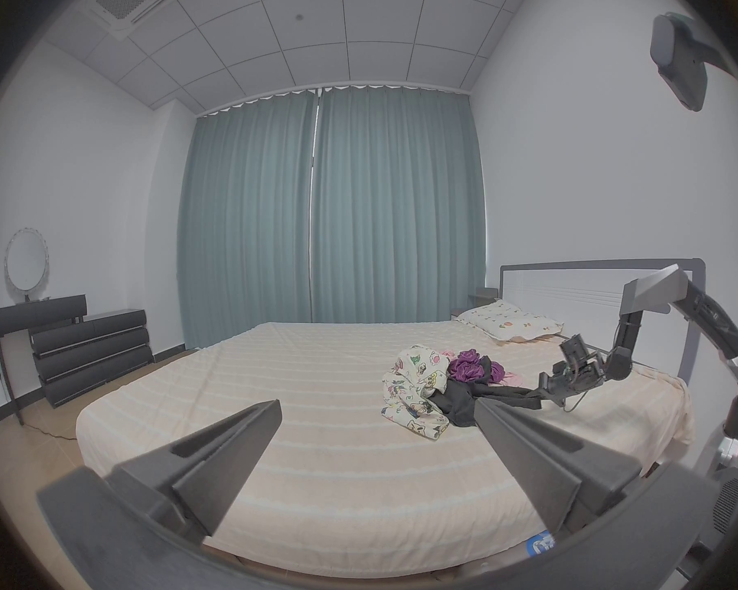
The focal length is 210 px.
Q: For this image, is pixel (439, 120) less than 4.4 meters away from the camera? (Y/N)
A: Y
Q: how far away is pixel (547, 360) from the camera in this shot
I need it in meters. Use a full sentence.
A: Relative to the camera, pixel (547, 360) sits at a depth of 0.72 meters.
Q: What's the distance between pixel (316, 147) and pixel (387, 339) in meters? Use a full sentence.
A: Pixel (316, 147) and pixel (387, 339) sit about 1.92 meters from each other.
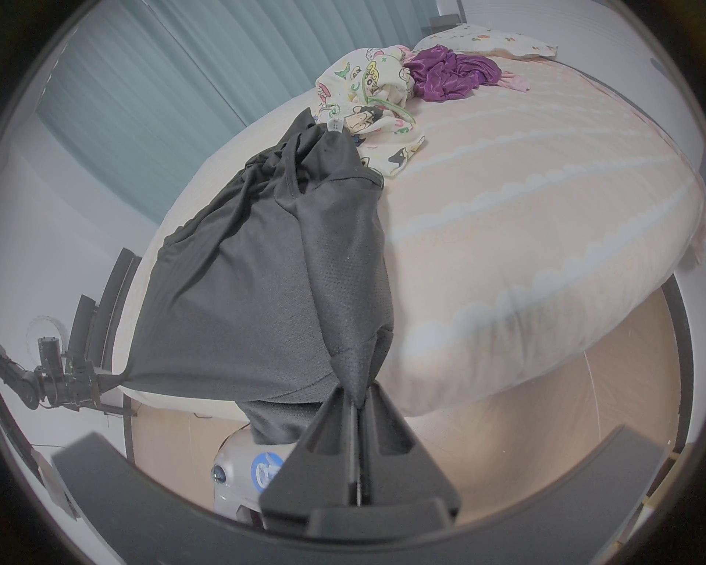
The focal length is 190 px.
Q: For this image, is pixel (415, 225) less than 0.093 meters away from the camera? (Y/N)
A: N
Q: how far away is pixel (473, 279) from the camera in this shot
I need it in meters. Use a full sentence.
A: Relative to the camera, pixel (473, 279) sits at a depth of 0.10 meters.
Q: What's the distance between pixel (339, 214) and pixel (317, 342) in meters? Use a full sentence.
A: Pixel (339, 214) and pixel (317, 342) sit about 0.08 meters from each other.
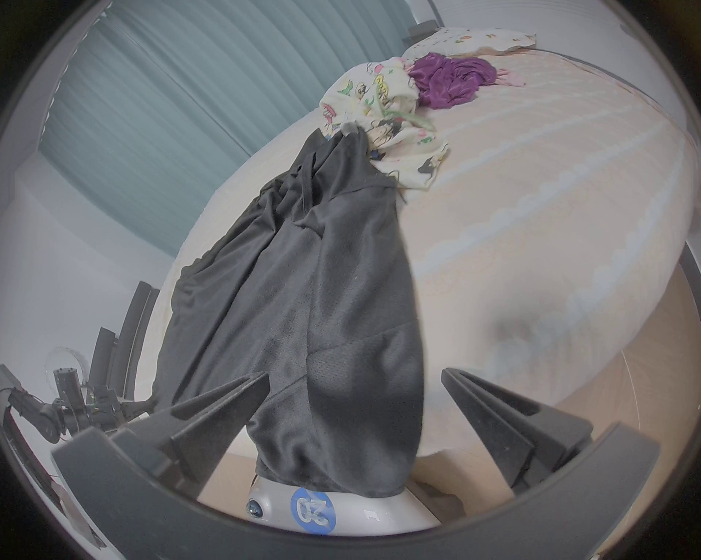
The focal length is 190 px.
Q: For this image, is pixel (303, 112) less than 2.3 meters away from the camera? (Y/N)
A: Y
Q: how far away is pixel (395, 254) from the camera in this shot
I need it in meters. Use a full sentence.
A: Relative to the camera, pixel (395, 254) sits at a depth of 0.13 meters.
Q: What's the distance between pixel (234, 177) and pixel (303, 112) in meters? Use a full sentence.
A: Pixel (234, 177) and pixel (303, 112) sit about 0.76 meters from each other.
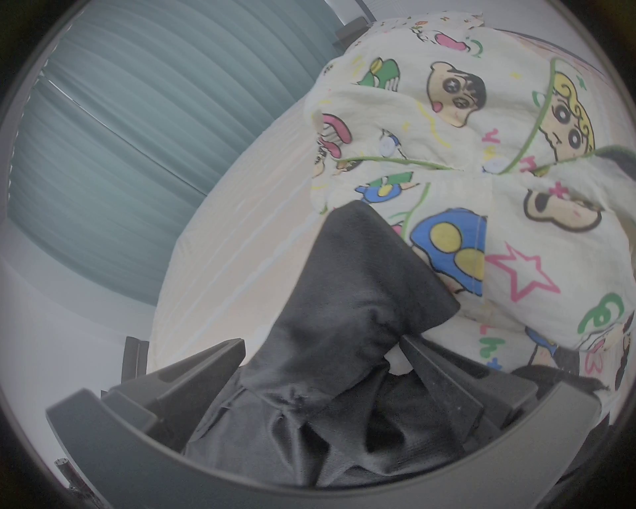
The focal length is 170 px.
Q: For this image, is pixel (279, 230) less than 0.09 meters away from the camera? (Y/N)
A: N
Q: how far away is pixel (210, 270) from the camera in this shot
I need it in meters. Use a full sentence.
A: Relative to the camera, pixel (210, 270) sits at a depth of 0.31 meters.
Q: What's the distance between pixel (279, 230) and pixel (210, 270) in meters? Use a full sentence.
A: Pixel (279, 230) and pixel (210, 270) sit about 0.20 meters from each other.
